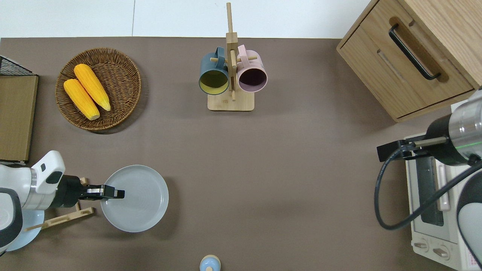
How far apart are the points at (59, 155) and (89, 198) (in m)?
0.133
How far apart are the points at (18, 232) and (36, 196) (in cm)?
8.4
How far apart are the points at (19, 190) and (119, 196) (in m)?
0.234
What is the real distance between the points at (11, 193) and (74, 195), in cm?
13.0
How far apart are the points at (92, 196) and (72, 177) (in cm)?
6.8
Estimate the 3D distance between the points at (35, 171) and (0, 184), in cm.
6.7
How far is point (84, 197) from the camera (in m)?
0.663
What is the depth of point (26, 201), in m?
0.532
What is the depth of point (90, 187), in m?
0.634
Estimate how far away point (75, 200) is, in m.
0.612
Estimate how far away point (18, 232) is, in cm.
47.6
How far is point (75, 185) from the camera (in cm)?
61.1
